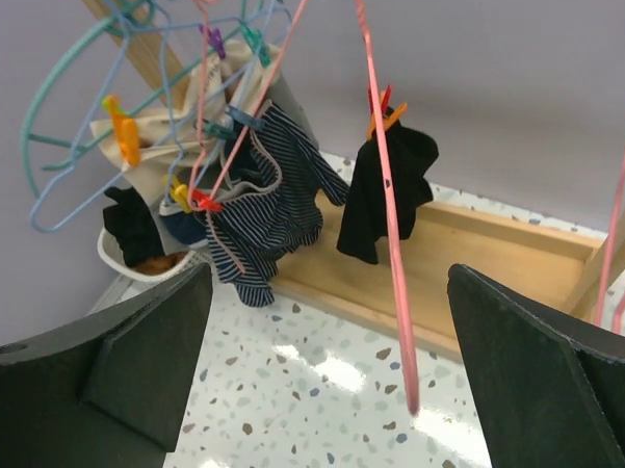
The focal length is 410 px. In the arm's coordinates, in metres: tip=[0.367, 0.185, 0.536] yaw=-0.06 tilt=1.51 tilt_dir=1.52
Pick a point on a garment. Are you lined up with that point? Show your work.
Garment: at (260, 226)
Spot straight below the gripper: (419, 456)
Offset right in the image ≈ -0.174 m
Offset up in the image ≈ 0.264 m
Image right, in the arm's axes = (cos(yaw), sin(yaw)) = (cos(-0.06), sin(-0.06)) = (0.998, -0.060)
Image up, in the arm's axes = (-sin(yaw), cos(yaw)) = (0.060, 0.998)
Move = offset right * image right + offset up * image up = -0.174 * (0.998, -0.060) + 0.264 * (0.060, 0.998) = (-0.158, 0.274) m
Target = tip + move = (0.367, 0.185) + (-0.158, 0.274) = (0.209, 0.459) m
Distance to move = sqrt((-0.158)^2 + 0.274^2) = 0.316 m
Lined up (within 0.02 m)? 0.316 >= 0.02, so no
